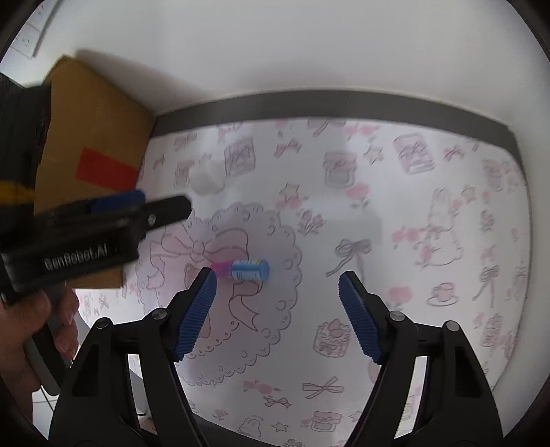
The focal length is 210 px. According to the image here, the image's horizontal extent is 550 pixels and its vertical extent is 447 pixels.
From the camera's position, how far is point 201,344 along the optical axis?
0.199 metres

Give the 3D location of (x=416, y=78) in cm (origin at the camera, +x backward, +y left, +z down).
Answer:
(-16.2, -16.4, -16.0)

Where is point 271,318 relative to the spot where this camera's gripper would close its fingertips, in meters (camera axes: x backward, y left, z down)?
(-0.054, 0.003, 0.057)

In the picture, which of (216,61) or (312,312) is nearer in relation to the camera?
(312,312)

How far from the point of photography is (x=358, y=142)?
0.621ft

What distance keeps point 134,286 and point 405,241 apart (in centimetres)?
33.8

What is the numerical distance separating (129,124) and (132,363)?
0.383 meters

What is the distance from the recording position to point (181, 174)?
0.825 feet

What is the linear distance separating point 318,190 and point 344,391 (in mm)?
200

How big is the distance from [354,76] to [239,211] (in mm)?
204

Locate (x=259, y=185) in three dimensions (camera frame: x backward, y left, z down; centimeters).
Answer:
(-21.3, 1.4, -3.3)

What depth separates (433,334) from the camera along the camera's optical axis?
0.061m

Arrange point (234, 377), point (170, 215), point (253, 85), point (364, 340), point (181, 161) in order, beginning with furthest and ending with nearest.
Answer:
point (181, 161)
point (253, 85)
point (234, 377)
point (170, 215)
point (364, 340)

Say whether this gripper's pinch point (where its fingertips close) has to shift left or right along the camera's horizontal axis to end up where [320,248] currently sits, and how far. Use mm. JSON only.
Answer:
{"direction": "right", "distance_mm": 40}

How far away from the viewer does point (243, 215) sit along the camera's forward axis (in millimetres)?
212

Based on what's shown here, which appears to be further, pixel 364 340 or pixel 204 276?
pixel 204 276

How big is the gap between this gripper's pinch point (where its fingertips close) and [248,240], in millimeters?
81

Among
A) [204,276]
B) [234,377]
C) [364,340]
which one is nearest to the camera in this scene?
[364,340]

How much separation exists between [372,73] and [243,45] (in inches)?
5.74

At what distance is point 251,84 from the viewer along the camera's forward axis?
0.234m

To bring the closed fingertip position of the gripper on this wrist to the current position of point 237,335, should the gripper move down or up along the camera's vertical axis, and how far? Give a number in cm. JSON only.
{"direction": "down", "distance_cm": 8.3}

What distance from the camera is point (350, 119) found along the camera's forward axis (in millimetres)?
196

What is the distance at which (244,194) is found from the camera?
216mm

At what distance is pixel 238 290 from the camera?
0.198 metres

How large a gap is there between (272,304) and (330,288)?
5.5cm

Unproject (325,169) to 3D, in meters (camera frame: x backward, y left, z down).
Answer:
(-0.195, -0.049, -0.046)

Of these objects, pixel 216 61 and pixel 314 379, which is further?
pixel 216 61
